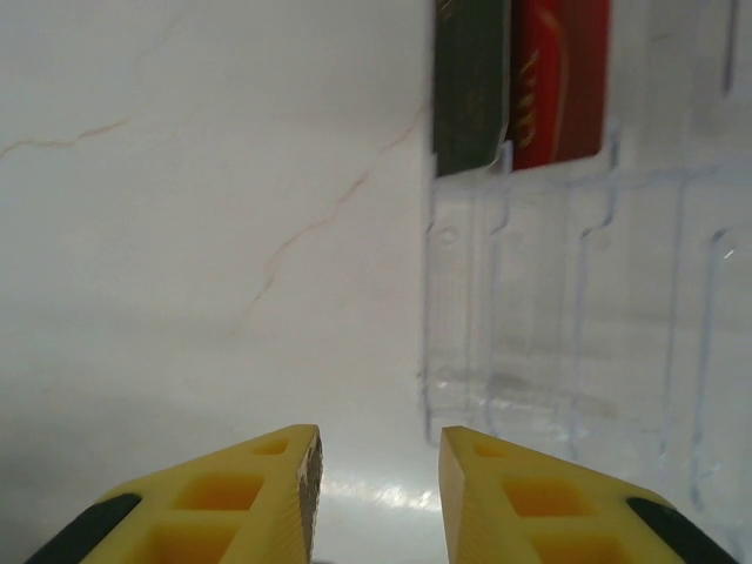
The sideways direction that takes the gripper away from the dark card located at (470, 82) is left.
to line up with the gripper, the red card located at (563, 82) should go in the frame to the left.
